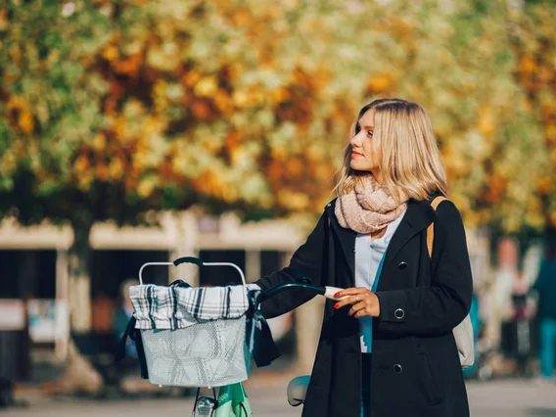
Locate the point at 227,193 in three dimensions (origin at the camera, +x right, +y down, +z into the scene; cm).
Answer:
(-60, -18, 2309)

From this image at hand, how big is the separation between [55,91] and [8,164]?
104cm

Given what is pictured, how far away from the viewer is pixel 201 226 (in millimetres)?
51041

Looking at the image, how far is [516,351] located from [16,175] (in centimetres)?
1345

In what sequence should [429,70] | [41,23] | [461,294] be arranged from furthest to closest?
1. [429,70]
2. [41,23]
3. [461,294]

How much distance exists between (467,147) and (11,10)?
7952 millimetres

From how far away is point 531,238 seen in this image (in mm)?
39564

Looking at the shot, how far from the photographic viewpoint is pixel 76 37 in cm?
2119

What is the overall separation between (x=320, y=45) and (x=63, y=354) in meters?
24.3

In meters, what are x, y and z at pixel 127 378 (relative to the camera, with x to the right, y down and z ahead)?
(-2.60, 2.94, 33.48)

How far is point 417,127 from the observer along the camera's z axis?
6.71 meters

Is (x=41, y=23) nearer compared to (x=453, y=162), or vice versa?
(x=41, y=23)

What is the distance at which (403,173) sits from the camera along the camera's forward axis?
21.9 ft

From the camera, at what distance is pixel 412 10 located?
25856mm

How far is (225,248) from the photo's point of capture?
51.6 metres

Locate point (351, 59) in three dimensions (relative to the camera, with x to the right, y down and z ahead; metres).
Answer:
(0.91, -1.83, 23.70)

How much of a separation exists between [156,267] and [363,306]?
1785 inches

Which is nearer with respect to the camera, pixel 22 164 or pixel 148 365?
pixel 148 365

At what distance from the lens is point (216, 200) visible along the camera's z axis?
26507 millimetres

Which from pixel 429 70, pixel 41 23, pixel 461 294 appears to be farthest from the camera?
pixel 429 70

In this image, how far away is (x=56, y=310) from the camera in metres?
47.7

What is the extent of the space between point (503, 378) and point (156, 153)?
36.6 feet

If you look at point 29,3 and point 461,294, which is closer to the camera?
point 461,294
